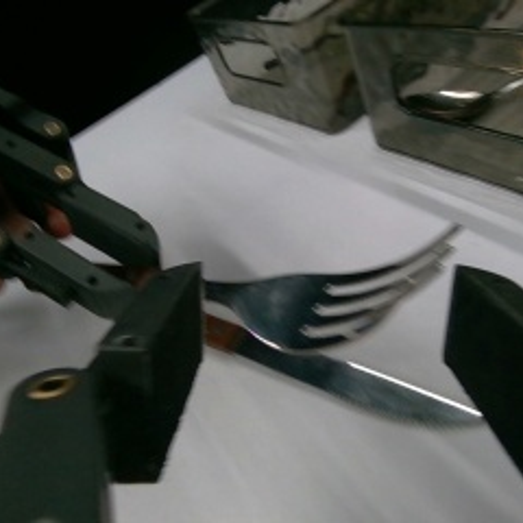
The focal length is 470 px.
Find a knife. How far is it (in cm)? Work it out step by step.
Location: (386, 397)
Opposite edges: (333, 396), (346, 361)
Size in pixels = sqrt((346 - 333)^2 + (396 - 361)^2) = 37 px
Physical size ≈ 1.5 cm
Depth = focal length * physical size / size in pixels = 470 * 1.5 / 37 = 19.1 cm
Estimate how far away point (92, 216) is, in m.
0.166
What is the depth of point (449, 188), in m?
0.239
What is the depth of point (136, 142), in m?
0.436
